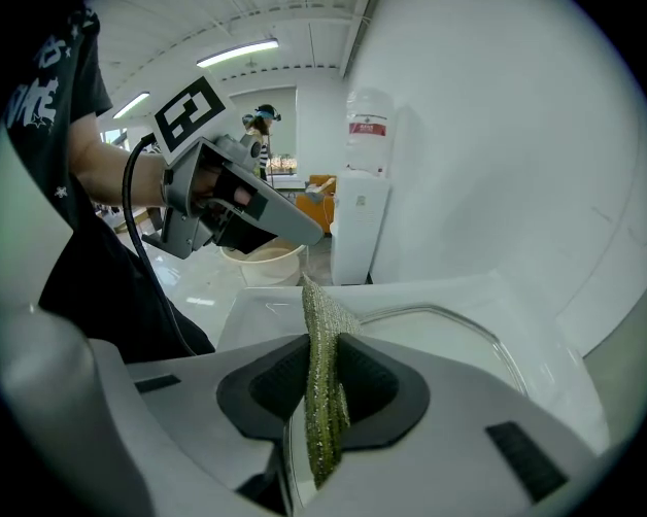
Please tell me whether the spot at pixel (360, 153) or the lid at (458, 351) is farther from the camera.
The spot at pixel (360, 153), I'd say.
